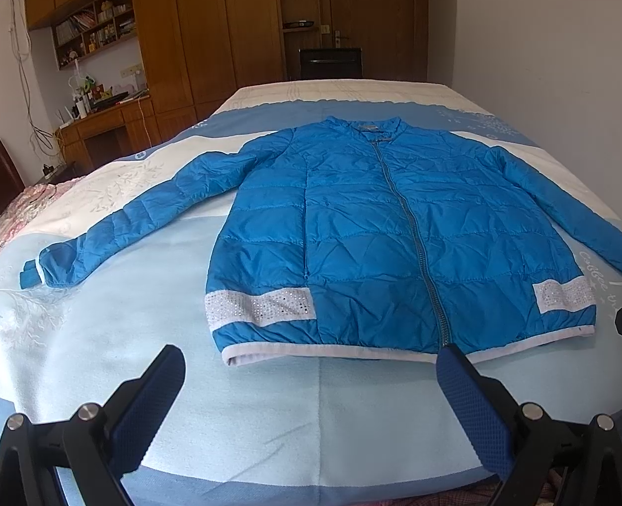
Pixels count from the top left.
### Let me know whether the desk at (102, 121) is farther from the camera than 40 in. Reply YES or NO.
YES

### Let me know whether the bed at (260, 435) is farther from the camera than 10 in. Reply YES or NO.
NO

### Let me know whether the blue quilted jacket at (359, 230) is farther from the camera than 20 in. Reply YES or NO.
NO

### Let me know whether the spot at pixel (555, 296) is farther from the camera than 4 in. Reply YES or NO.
YES

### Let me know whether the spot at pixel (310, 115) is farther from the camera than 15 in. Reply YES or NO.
YES

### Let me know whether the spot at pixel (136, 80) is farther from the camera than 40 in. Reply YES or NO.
YES

